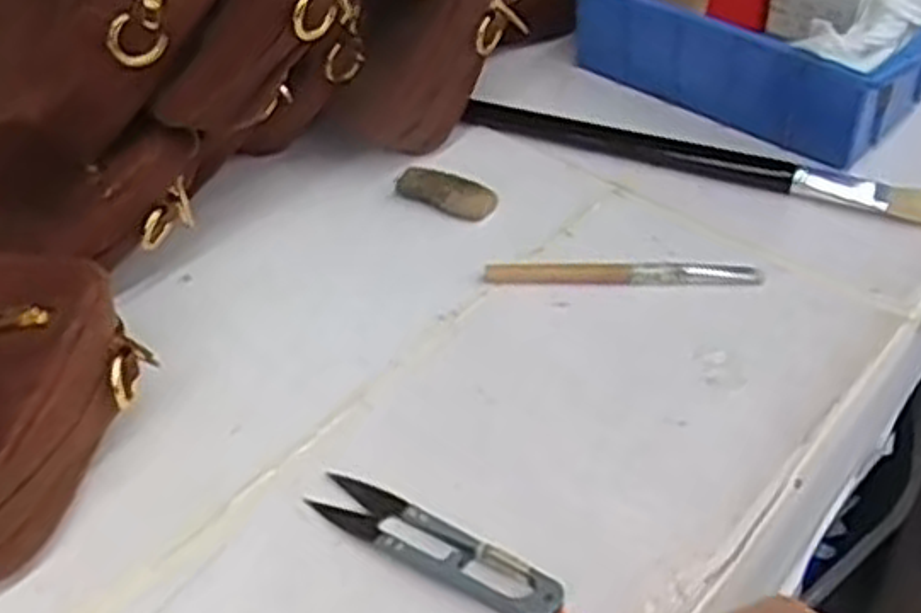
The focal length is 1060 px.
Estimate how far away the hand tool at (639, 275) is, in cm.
49.8
